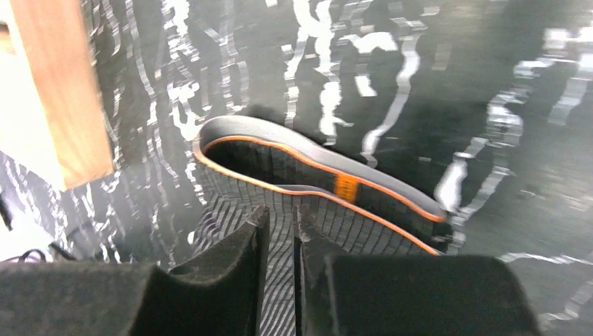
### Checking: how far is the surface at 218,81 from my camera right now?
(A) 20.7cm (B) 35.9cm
A

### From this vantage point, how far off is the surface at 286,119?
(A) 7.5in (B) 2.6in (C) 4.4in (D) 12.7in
A

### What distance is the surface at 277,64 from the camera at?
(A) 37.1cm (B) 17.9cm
B

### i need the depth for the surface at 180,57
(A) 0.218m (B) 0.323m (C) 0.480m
A

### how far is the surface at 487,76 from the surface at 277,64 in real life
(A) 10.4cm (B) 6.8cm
A

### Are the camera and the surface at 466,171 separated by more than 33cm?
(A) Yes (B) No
B

